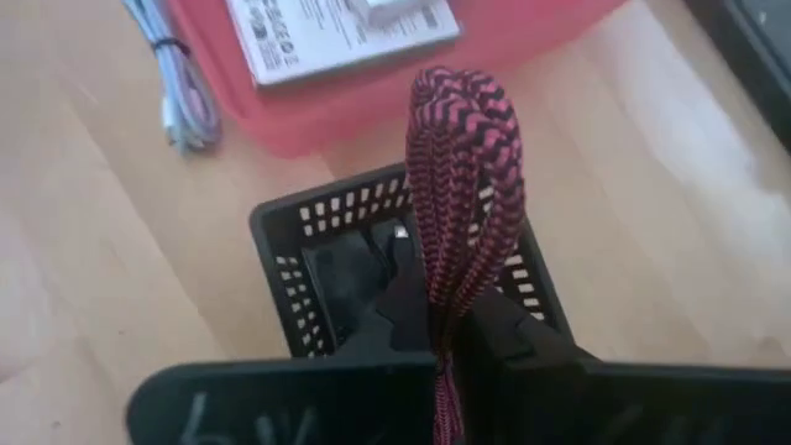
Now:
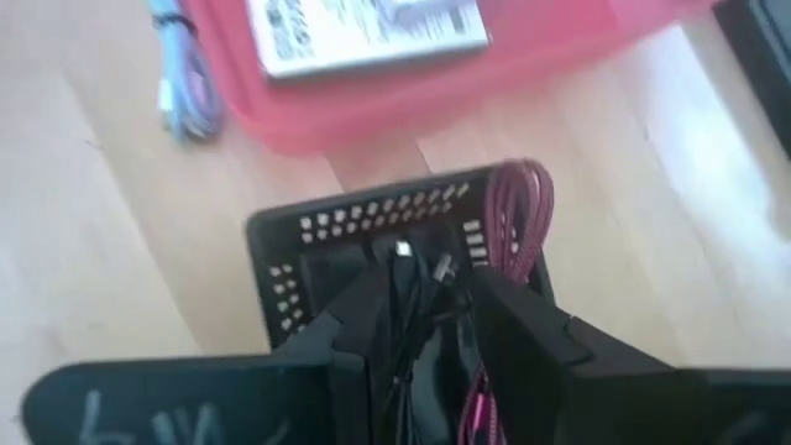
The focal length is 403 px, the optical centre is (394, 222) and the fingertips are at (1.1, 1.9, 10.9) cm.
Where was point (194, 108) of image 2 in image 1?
[194, 122]
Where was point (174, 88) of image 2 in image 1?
[175, 105]
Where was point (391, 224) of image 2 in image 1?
[385, 210]
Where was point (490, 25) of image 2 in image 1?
[461, 18]
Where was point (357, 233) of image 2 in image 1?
[355, 221]
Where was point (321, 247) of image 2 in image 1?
[323, 238]
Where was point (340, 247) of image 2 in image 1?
[341, 237]
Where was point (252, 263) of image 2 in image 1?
[260, 254]
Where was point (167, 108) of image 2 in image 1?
[170, 124]
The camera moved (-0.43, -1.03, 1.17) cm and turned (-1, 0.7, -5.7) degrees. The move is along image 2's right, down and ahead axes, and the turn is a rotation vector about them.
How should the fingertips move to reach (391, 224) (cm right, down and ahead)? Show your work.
Same point in image 1: (385, 210)
Lens distortion: small
Corrected for the turn = (385, 210) rotated by (1, -0.7, 5.7) degrees = (382, 202)
Shift in y = 202 - 224 = -22 px
Pixels from centre = 202 - 222 = -20 px
Depth = (focal length * move down - pixels from centre * move ahead) / shift = (403 * (-1.03) - (-20) * 1.17) / (-22) = (-415.09 - (-23.4)) / (-22) = -391.69 / (-22) = 17.8 cm
Right of the camera = (x - centre x) * depth / focal length = (391 - 394) * 17.8 / 403 = -0.1 cm
Down from the camera = (y - centre y) * depth / focal length = (224 - 222) * 17.8 / 403 = 0.1 cm
Offset = (right, down, depth) - fingertips = (-0.1, 0.1, 17.8) - (1.1, 1.9, 10.9) = (-1.2, -1.8, 6.9) cm
Between the fingers? no
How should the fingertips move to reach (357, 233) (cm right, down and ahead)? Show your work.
Same point in image 1: (355, 221)
Lens distortion: small
Corrected for the turn = (355, 221) rotated by (1, -0.7, 5.7) degrees = (351, 210)
Shift in y = 210 - 233 = -23 px
Pixels from centre = 210 - 222 = -12 px
Depth = (focal length * move down - pixels from centre * move ahead) / shift = (403 * (-1.03) - (-12) * 1.17) / (-23) = (-415.09 - (-14.04)) / (-23) = -401.05 / (-23) = 17.4 cm
Right of the camera = (x - centre x) * depth / focal length = (357 - 394) * 17.4 / 403 = -1.6 cm
Down from the camera = (y - centre y) * depth / focal length = (233 - 222) * 17.4 / 403 = 0.5 cm
Offset = (right, down, depth) - fingertips = (-1.6, 0.5, 17.4) - (1.1, 1.9, 10.9) = (-2.7, -1.4, 6.5) cm
Between the fingers? no
